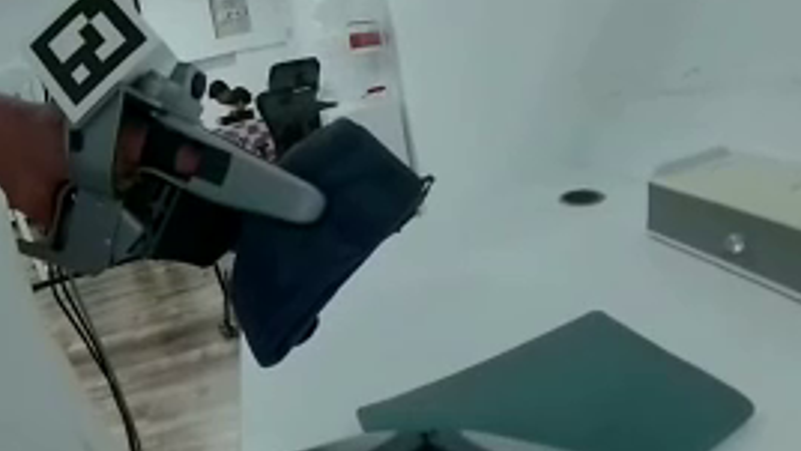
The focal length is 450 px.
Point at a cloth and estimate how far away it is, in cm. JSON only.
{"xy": [315, 234], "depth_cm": 25.1}
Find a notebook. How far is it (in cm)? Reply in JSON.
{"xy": [575, 386], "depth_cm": 28.4}
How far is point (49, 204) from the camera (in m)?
0.22
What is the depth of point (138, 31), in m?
0.20
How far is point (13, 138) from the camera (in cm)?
20.2
